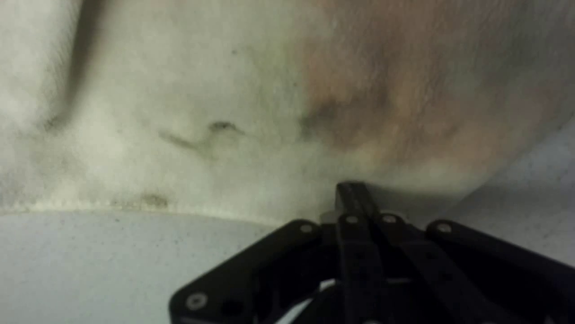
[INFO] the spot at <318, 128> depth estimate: 15.6cm.
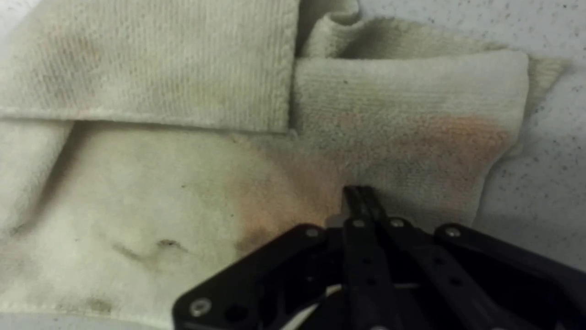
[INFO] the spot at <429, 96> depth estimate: 14.0cm.
